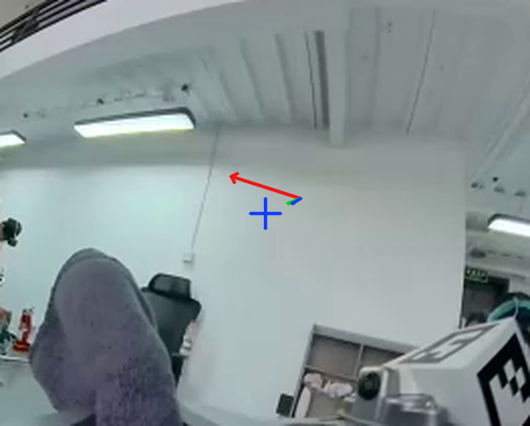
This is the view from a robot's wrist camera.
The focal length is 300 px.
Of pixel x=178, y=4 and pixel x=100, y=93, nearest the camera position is pixel x=178, y=4.
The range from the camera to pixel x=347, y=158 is 2.5 metres.
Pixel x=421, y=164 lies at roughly 2.4 metres from the camera.
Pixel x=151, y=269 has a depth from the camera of 2.3 metres.
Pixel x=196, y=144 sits 2.8 metres from the camera.
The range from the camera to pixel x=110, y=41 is 1.7 metres.
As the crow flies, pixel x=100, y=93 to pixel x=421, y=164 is 2.7 metres.
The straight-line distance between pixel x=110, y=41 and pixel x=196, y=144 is 1.3 metres.
